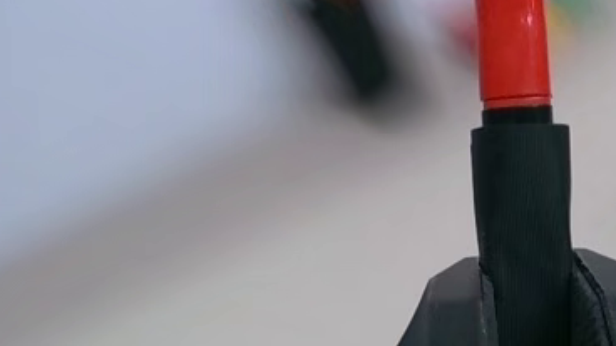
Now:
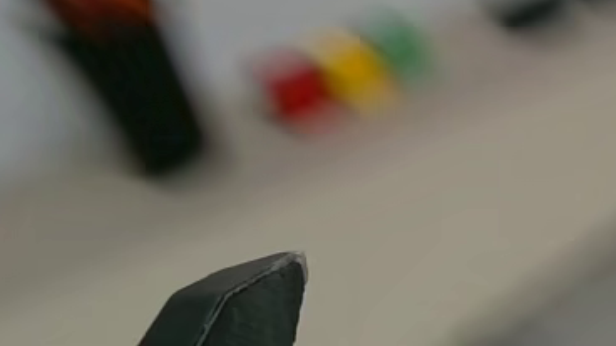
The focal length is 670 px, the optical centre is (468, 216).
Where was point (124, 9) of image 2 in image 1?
out of view
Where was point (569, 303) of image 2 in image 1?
out of view
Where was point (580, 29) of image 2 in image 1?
out of view
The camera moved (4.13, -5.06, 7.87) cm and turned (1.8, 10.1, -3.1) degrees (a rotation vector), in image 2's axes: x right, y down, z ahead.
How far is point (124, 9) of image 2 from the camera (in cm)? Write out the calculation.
Match in image 1: out of view, so can't triangulate
Depth by eye ≈ 40.4 cm
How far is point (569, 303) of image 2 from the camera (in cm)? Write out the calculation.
Match in image 1: out of view, so can't triangulate
Depth by eye ≈ 28.6 cm
